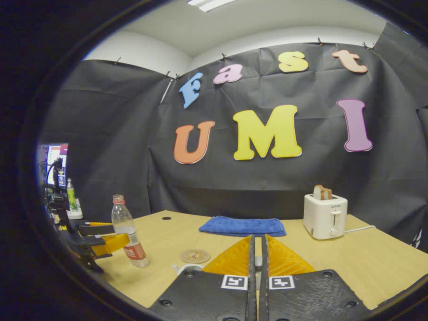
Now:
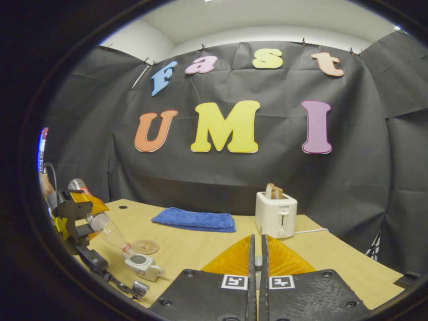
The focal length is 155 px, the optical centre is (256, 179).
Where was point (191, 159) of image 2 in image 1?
[235, 167]
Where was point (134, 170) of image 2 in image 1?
[176, 181]
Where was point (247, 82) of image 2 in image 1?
[279, 87]
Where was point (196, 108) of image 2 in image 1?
[234, 117]
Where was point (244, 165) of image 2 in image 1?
[290, 169]
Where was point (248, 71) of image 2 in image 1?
[277, 76]
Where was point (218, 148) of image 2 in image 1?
[262, 155]
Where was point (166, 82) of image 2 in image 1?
[196, 94]
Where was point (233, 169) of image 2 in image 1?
[280, 174]
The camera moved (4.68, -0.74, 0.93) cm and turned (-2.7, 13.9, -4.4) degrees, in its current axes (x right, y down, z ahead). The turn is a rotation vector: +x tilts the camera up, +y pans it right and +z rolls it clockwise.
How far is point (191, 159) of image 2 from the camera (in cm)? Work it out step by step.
Same point in image 1: (235, 167)
Lens distortion: too large to triangulate
Depth by eye ≈ 74.1 cm
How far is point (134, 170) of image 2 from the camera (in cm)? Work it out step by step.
Same point in image 1: (176, 181)
Lens distortion: too large to triangulate
Depth by eye ≈ 73.1 cm
